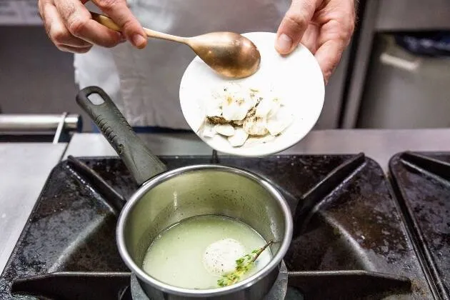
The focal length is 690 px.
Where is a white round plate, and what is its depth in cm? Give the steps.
Pixel: (270, 73)
Opposite edges: (181, 103), (324, 86)
Span in pixels = sqrt((324 - 181)**2 + (103 - 86)**2) = 144 px
True span ~ 15.1 cm
Distance from the camera = focal length * true span / span in pixels = 690 * 15.1 / 144 = 72.4 cm
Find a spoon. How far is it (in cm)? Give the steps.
Pixel: (211, 49)
Opposite edges: (91, 13), (259, 62)
Span in pixels = sqrt((259 - 91)**2 + (62 - 13)**2) = 175 px
True span ~ 18.5 cm
Distance from the camera = focal length * true span / span in pixels = 690 * 18.5 / 175 = 72.9 cm
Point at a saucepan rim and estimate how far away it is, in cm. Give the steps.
Pixel: (203, 291)
Opposite edges: (116, 236), (292, 227)
Span in pixels = sqrt((292 - 116)**2 + (236 - 227)**2) = 176 px
True span ~ 15.0 cm
Distance from the camera = focal length * true span / span in pixels = 690 * 15.0 / 176 = 58.8 cm
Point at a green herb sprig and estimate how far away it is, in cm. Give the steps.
Pixel: (242, 267)
Opposite edges: (218, 286), (272, 241)
Span in pixels = sqrt((272 - 218)**2 + (286 - 241)**2) = 70 px
True span ~ 6.4 cm
Distance from the camera = focal length * true span / span in pixels = 690 * 6.4 / 70 = 63.1 cm
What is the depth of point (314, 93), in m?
0.712
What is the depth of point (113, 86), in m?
0.951
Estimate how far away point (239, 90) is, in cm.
72.2
